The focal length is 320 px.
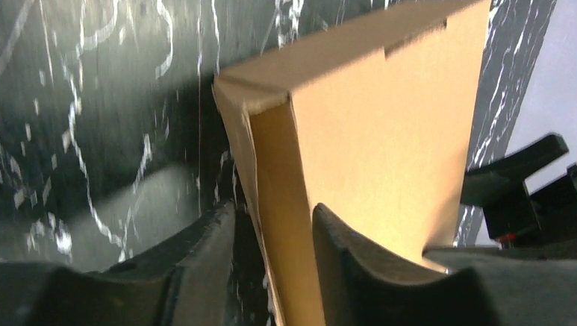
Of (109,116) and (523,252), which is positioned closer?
(109,116)

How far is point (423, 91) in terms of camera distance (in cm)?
19.4

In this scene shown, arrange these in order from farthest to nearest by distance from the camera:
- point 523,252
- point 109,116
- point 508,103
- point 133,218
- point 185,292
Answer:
point 508,103 → point 523,252 → point 133,218 → point 109,116 → point 185,292

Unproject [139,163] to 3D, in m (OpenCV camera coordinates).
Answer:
(-0.072, 0.000, 0.154)

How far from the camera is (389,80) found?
0.549 ft

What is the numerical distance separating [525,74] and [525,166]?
12.13 inches

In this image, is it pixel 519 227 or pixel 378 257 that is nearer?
pixel 378 257

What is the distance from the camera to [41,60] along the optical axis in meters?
0.118

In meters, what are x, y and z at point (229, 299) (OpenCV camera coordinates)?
(-0.042, 0.098, 0.227)

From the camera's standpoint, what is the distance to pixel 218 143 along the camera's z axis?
0.594ft

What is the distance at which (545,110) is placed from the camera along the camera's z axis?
0.559 metres

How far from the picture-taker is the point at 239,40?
170 mm

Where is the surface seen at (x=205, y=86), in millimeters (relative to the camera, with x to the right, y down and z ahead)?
(-43, -40, 165)

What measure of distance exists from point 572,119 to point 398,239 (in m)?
0.498

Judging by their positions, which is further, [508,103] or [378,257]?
[508,103]

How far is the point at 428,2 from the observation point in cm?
22.5

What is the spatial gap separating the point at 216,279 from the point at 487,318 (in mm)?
96

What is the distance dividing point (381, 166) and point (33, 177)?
0.169 metres

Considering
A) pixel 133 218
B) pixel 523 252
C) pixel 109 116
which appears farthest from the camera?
pixel 523 252

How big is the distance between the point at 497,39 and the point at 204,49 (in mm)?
391

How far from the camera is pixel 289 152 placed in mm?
143

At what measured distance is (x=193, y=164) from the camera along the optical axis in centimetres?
17.5

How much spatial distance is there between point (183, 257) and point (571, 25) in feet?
2.274
